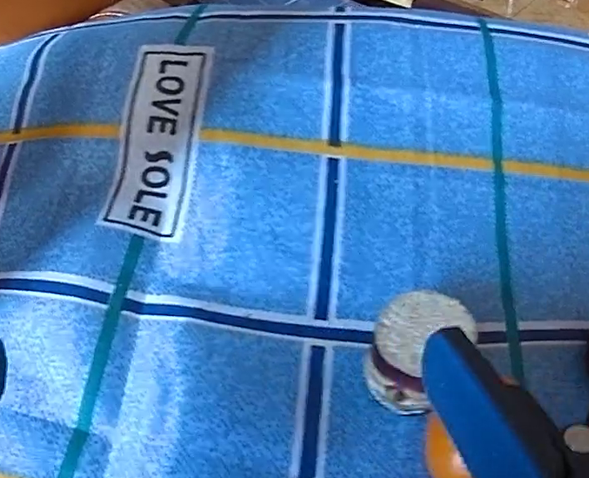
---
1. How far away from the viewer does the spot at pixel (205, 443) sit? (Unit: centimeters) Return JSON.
{"estimate_cm": 15.1}
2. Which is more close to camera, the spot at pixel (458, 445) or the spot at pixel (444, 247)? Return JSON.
{"estimate": "spot at pixel (458, 445)"}
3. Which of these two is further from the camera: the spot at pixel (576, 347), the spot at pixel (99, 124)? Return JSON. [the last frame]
{"estimate": "spot at pixel (99, 124)"}
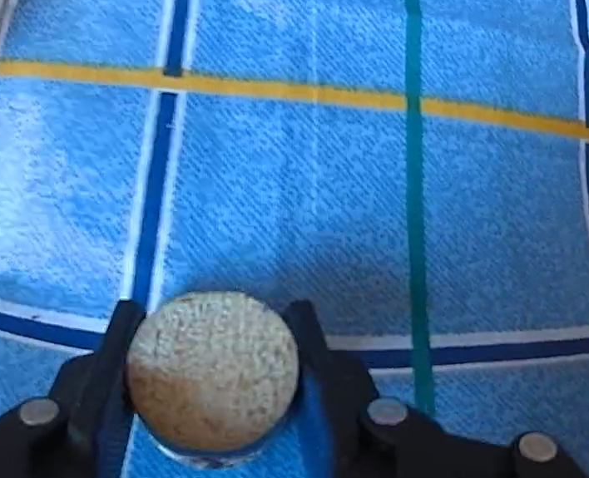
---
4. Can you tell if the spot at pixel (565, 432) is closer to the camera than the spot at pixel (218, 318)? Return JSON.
{"estimate": false}
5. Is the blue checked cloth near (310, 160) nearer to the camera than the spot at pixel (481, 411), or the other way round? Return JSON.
{"estimate": "spot at pixel (481, 411)"}
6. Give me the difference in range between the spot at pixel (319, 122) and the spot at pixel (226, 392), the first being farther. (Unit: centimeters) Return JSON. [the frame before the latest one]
{"estimate_cm": 5.8}
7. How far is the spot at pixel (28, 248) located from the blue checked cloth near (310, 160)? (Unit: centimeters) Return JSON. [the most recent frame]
{"estimate_cm": 8.7}
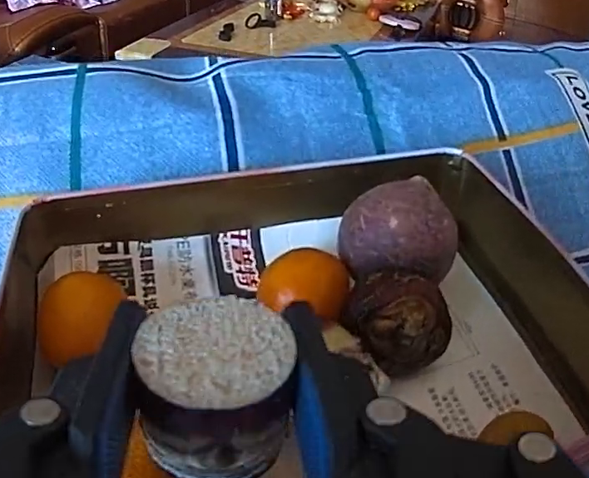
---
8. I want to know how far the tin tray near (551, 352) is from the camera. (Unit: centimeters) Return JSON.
{"estimate_cm": 18.8}
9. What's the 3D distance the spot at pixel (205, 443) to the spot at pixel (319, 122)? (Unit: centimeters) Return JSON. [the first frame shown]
{"estimate_cm": 14.2}
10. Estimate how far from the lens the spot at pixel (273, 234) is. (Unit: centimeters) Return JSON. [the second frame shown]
{"estimate_cm": 14.5}
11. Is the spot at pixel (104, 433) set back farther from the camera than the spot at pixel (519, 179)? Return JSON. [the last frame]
{"estimate": false}
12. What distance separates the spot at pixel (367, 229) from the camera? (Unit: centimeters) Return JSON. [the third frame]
{"estimate_cm": 19.1}
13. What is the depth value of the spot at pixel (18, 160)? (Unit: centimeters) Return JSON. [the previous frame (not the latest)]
{"estimate_cm": 13.5}
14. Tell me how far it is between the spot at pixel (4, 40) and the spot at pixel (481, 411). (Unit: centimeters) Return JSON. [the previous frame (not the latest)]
{"estimate_cm": 18.6}
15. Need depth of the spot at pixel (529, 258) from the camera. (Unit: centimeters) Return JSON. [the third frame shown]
{"estimate_cm": 19.4}
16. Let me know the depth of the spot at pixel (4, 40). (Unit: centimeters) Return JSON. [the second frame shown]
{"estimate_cm": 14.0}
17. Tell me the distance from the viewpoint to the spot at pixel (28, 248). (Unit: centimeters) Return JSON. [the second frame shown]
{"estimate_cm": 13.2}
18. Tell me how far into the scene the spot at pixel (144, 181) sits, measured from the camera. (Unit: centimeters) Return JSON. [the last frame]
{"estimate_cm": 23.7}
